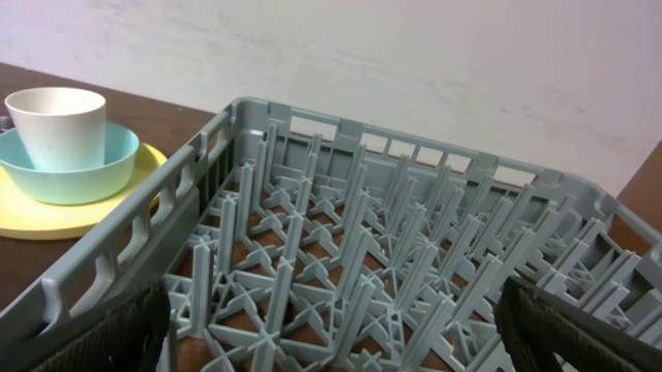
Prompt: Seen from the camera, to align the gripper with the white cup at (77, 132), should I move the white cup at (77, 132) left or right? Return JSON.
Response: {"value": "right"}

Prompt: Is the white cup at (77, 132) lost if only the left half of the frame is kept? Return JSON.
Response: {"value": "no"}

